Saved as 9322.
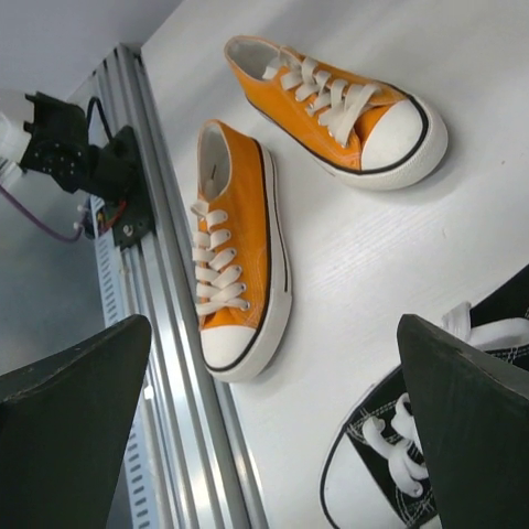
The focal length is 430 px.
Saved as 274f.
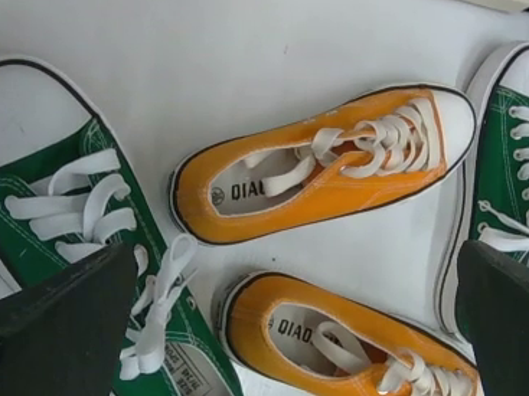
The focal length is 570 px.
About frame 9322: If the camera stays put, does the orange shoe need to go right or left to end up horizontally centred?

left

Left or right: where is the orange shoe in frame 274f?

right

